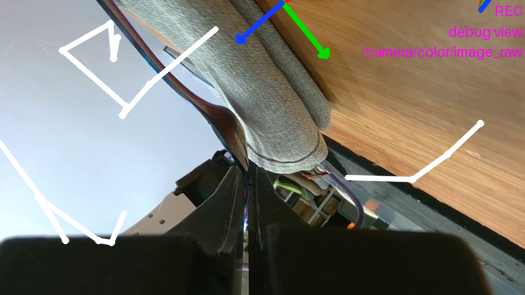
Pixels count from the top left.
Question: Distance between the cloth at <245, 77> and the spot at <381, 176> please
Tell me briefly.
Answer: About 189 millimeters, straight-line.

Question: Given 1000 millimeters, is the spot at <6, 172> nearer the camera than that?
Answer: yes

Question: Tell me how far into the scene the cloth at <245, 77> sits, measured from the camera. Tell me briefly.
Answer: Roughly 124 millimeters from the viewpoint.

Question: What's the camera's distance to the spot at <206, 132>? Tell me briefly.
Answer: About 746 millimeters from the camera.

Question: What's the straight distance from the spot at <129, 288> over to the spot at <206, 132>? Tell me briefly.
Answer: roughly 726 millimeters

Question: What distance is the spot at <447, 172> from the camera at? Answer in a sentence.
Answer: Its depth is about 146 millimeters.

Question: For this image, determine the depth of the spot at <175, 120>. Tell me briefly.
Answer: Depth: 683 millimeters.

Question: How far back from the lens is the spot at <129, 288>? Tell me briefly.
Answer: 31 millimeters from the camera.

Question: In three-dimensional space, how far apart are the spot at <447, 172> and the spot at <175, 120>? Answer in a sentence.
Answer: The distance is about 601 millimeters.

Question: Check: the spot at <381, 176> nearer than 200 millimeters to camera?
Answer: no

